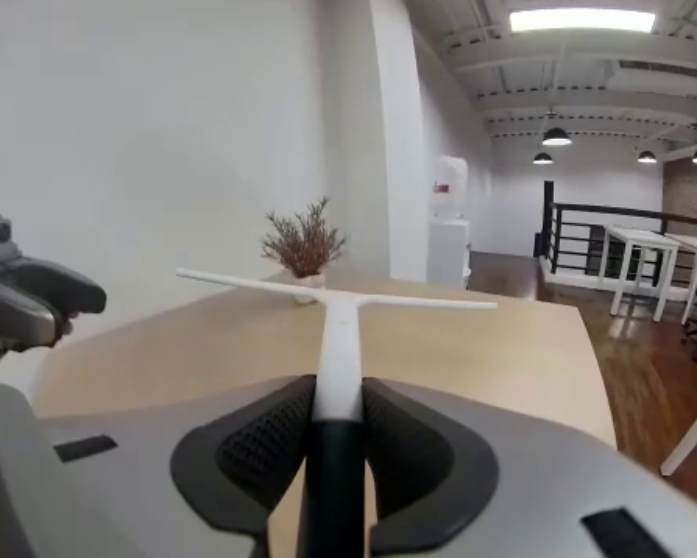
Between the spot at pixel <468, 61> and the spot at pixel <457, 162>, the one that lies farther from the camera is the spot at pixel <468, 61>.
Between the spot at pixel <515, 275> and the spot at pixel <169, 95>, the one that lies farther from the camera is the spot at pixel <515, 275>.
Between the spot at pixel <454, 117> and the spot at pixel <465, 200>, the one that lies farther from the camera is the spot at pixel <454, 117>.
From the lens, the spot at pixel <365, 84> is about 0.90 metres away.
